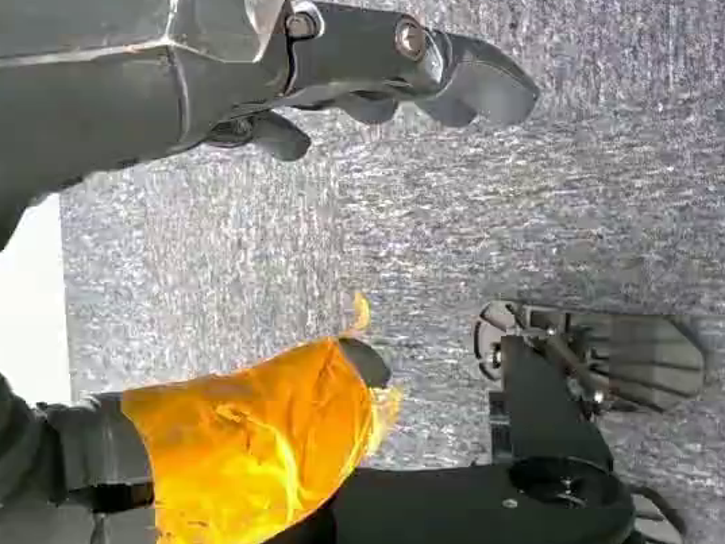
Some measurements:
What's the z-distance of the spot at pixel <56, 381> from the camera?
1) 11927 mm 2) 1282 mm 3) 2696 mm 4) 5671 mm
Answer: 2) 1282 mm
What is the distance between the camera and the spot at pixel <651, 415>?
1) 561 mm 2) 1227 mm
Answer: 1) 561 mm
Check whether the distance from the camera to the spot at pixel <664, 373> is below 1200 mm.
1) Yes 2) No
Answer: 1) Yes
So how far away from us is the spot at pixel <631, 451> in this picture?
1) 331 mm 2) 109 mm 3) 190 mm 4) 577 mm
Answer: 4) 577 mm
